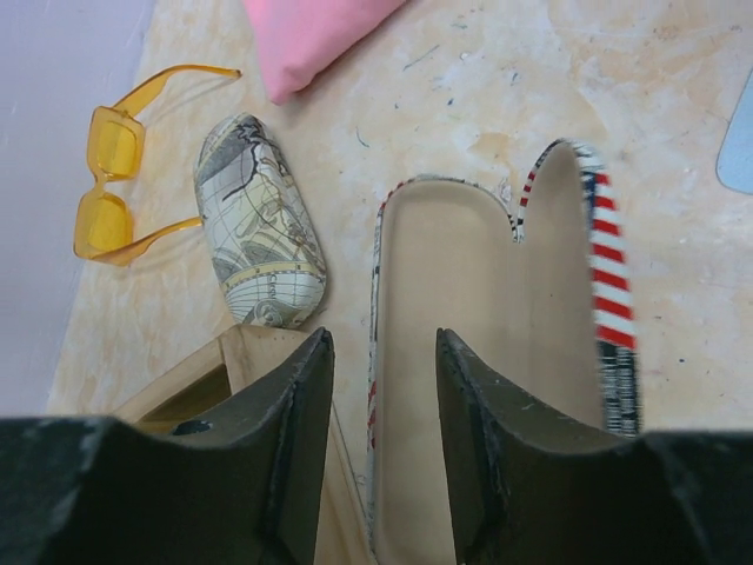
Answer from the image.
How about the pale patterned case located at (x=267, y=261), does it exceed 2.5 cm across? Reply YES or NO.
Answer:
YES
